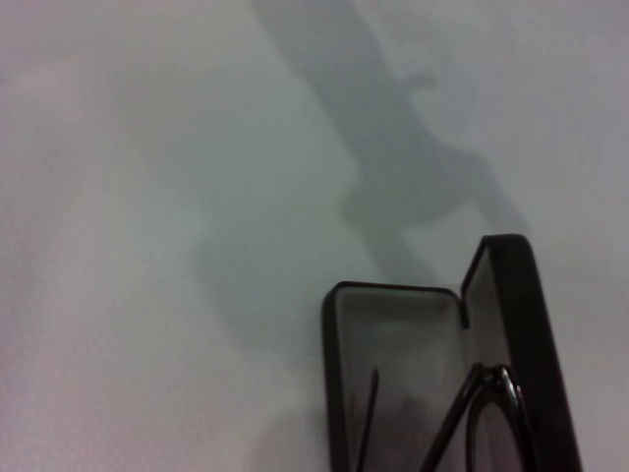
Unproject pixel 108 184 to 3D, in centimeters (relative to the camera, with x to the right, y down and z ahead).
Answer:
(-8.4, -2.1, 23.7)

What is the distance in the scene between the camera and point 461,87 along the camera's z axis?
0.343m

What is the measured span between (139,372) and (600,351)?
226mm

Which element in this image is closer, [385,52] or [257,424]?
[257,424]

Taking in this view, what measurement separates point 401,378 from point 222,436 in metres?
0.079

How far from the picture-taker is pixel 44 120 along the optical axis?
0.781 ft

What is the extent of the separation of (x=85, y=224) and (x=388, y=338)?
0.432 ft

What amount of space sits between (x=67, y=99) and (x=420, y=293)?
17.2 centimetres

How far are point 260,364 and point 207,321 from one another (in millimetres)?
27

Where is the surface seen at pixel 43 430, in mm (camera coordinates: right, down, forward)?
(-91, 63, 197)

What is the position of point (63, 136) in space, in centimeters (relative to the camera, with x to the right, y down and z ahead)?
(-10.2, -4.0, 23.8)

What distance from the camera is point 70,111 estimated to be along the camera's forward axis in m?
0.244

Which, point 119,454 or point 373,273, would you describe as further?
point 373,273

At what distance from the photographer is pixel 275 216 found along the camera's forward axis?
26.1cm

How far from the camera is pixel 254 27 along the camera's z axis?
30.2 cm

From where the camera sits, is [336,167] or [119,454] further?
[336,167]

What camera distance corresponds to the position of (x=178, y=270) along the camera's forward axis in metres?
0.235

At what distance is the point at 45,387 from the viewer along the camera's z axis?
0.202 m

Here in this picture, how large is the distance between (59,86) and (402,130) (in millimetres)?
163

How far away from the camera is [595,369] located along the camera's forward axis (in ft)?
0.984

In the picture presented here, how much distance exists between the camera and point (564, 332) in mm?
301
